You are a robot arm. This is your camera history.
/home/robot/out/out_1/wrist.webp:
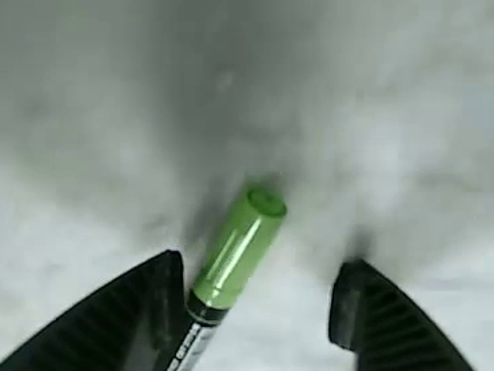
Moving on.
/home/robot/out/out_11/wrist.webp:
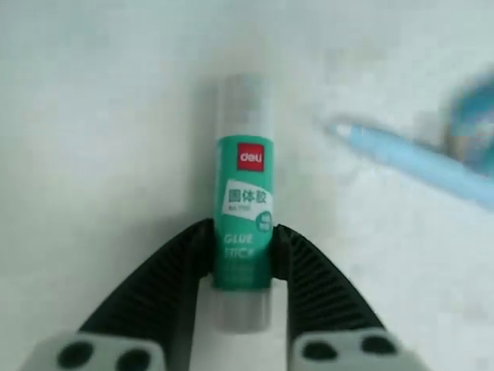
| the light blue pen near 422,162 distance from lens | 17.0 centimeters |
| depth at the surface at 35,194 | 15.8 centimeters |
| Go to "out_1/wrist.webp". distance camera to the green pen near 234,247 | 12.7 centimeters |
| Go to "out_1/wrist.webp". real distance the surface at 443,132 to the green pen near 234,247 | 4.7 centimeters |
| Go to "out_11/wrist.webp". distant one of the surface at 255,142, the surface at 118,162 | the surface at 118,162 |
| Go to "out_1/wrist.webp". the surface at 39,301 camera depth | 14.7 centimeters |
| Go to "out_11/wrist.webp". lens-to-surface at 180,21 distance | 17.6 centimeters |
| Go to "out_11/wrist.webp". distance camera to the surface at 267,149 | 14.1 centimeters |
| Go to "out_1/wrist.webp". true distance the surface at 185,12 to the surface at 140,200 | 4.2 centimeters |
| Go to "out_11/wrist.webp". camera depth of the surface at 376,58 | 18.1 centimeters |
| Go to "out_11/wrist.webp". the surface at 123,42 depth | 17.2 centimeters |
